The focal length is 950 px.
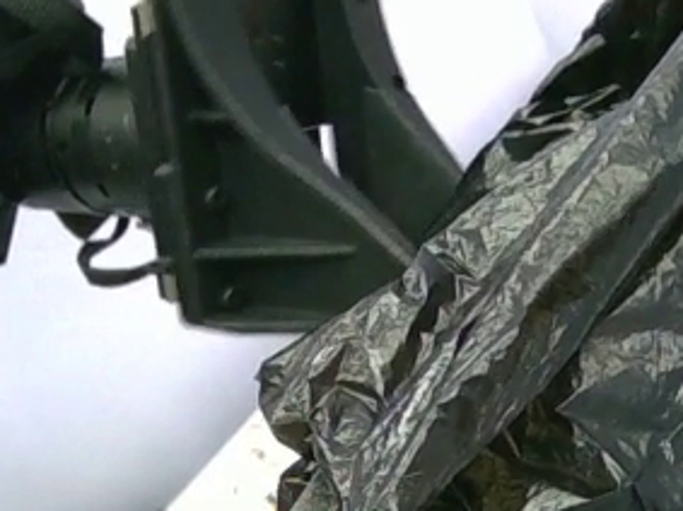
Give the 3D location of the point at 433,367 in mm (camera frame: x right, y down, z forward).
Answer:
(12, 15, 121)

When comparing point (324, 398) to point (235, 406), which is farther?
point (235, 406)

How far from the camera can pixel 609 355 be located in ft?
0.44

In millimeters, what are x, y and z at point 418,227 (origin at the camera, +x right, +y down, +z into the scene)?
(25, -8, 303)

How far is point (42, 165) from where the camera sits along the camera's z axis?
0.34 m

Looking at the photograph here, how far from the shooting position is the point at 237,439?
888 millimetres

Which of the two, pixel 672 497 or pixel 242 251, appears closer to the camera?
pixel 672 497

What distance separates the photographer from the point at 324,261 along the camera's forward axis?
26.5cm

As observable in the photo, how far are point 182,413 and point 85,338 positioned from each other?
0.409 feet

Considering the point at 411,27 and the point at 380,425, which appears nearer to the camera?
the point at 380,425

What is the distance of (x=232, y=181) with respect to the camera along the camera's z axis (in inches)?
10.77

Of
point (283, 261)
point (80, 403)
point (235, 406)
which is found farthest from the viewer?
point (235, 406)

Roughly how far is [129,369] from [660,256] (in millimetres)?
784

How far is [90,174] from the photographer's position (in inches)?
12.67

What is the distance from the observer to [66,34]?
32.1 cm

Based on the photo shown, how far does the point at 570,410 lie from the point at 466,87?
925 millimetres

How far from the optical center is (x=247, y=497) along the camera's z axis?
0.82m

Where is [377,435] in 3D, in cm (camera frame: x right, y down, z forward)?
(0.5, 2.3, 11.7)

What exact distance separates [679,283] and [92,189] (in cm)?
23.1

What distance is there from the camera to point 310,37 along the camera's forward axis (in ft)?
1.04

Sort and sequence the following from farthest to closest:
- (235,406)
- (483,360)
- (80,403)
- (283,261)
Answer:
(235,406) → (80,403) → (283,261) → (483,360)

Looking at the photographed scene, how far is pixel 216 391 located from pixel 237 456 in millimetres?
84
